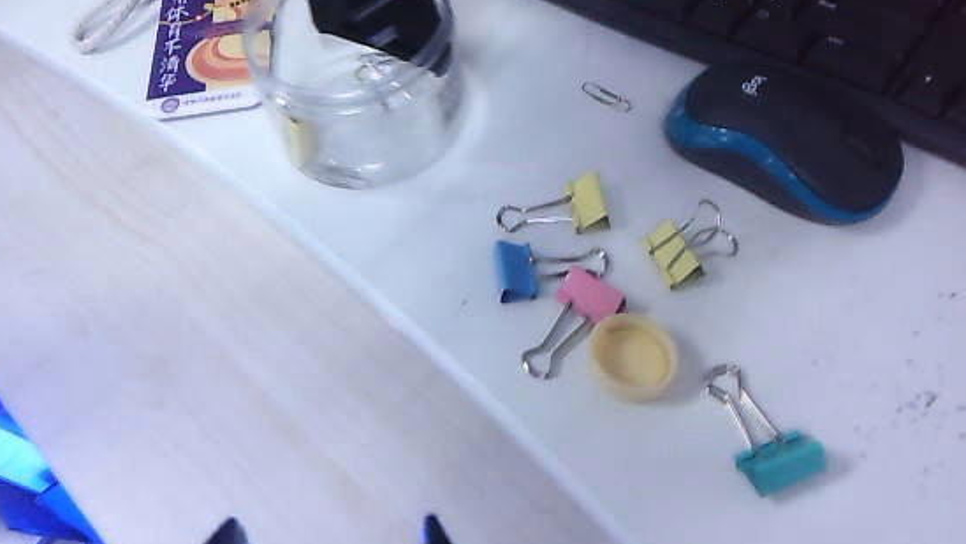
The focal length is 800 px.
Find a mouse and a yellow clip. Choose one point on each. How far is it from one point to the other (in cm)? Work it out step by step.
Mouse: pixel (799, 143), depth ≈ 32.9 cm
Yellow clip: pixel (588, 205), depth ≈ 35.7 cm
Gap across the image ≈ 8.4 cm
Depth gap = 35.7 − 32.9 = 2.8 cm
Total distance = √(gap across the image² + depth gap²) = √(8.4² + 2.8²) = 8.9 cm
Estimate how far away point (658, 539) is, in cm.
28.0
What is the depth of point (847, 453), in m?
0.287
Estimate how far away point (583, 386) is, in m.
0.317
